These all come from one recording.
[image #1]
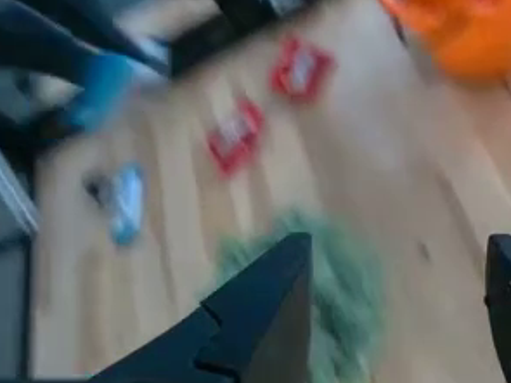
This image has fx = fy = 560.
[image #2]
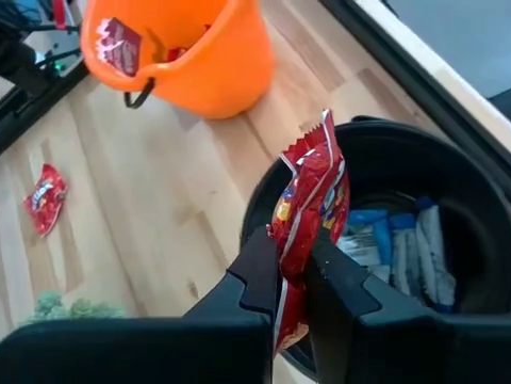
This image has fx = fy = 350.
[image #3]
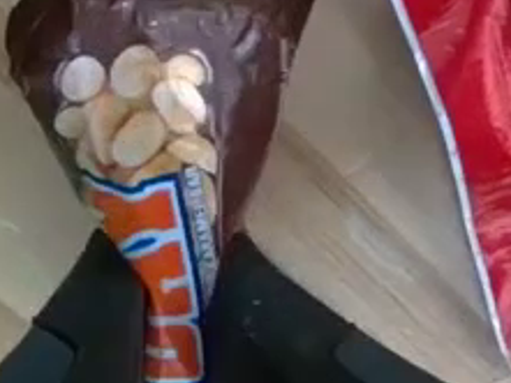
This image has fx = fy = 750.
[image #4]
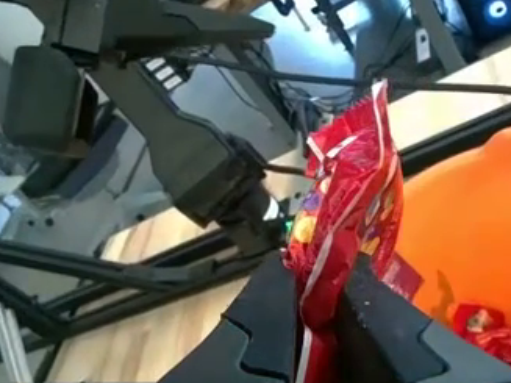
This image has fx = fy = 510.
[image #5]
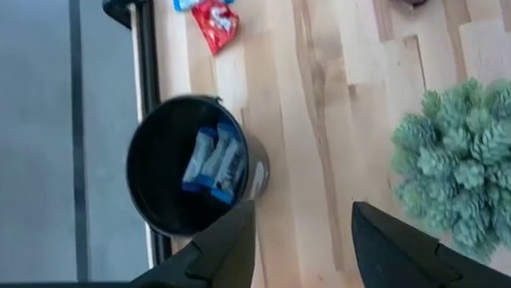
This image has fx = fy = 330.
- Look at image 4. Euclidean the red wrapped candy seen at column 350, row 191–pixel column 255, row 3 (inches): 57.6
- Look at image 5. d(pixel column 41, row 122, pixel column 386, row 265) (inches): 81.8
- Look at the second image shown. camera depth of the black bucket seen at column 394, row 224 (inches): 10.6
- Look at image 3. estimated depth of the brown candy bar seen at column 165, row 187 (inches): 3.4
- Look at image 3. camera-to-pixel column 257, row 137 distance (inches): 3.6
